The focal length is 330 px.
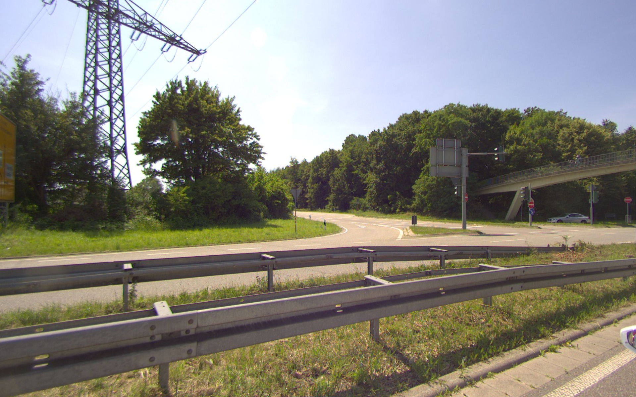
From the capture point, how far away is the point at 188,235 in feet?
55.5

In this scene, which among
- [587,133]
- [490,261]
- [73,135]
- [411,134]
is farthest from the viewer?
[411,134]

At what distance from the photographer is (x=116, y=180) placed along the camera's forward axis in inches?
878

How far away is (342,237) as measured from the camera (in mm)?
18083

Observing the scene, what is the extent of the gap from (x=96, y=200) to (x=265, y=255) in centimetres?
1581

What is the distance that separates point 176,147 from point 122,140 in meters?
5.66

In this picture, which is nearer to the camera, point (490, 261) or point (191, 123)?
point (490, 261)

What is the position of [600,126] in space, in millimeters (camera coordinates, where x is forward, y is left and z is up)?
(52152, -44746, 11424)

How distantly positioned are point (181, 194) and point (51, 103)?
8.94 metres

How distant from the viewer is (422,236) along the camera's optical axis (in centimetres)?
1769

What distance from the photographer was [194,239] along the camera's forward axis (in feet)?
50.6

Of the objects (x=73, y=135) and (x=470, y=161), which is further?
(x=470, y=161)

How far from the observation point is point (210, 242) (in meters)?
15.1

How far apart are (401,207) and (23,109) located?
182ft

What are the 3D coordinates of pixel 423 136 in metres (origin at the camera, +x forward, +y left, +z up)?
(54.04, -17.03, 10.27)

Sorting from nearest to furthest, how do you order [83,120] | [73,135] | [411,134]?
[73,135], [83,120], [411,134]

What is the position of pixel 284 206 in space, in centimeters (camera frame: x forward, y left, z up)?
(4200, 465, -65)

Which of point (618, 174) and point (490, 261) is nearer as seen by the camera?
point (490, 261)

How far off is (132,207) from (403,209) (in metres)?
50.7

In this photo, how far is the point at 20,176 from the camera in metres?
19.5

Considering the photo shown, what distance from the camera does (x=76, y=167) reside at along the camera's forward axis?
18748 mm

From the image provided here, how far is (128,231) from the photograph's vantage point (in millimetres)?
16840

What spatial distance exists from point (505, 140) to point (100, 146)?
55864 mm
